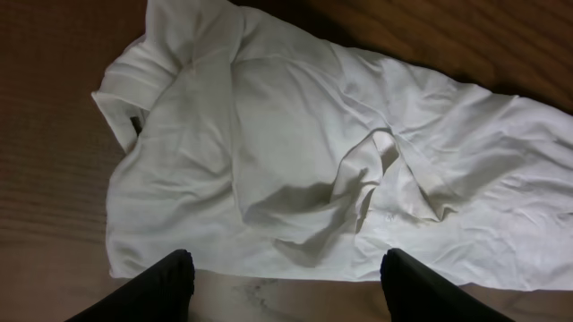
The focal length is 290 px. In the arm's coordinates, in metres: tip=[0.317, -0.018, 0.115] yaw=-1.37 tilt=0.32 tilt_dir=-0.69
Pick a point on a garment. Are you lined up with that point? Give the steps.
Garment: pixel (319, 156)
Spot straight below the gripper: (248, 176)
Gap right in the picture ≈ 0.048 m
Gap up in the picture ≈ 0.011 m
Picture right, in the arm's axes = (cos(yaw), sin(yaw)) = (cos(-1.37), sin(-1.37)) = (0.199, -0.980)
Picture up, in the arm's axes = (-sin(yaw), cos(yaw)) = (0.980, 0.199)
Move = gap right * picture right + gap up * picture up = 0.048 * (0.199, -0.980) + 0.011 * (0.980, 0.199) = (0.020, -0.045) m
Target = tip + move = (0.317, -0.018) + (0.020, -0.045) = (0.337, -0.063) m
Distance to move = sqrt(0.020^2 + (-0.045)^2) = 0.049 m
Lined up (within 0.02 m)? 0.049 >= 0.02, so no
